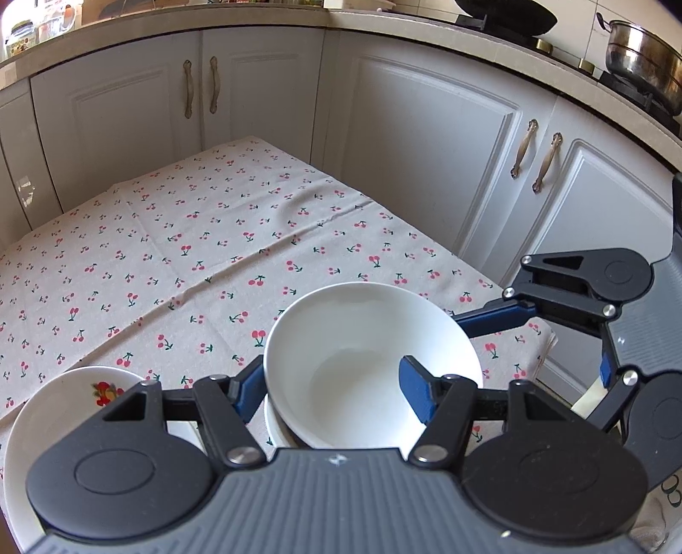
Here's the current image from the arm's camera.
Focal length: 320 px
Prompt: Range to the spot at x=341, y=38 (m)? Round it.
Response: ~0.67 m

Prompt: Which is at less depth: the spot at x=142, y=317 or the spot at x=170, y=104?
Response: The spot at x=142, y=317

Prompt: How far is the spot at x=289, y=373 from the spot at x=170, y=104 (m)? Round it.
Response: ~0.69 m

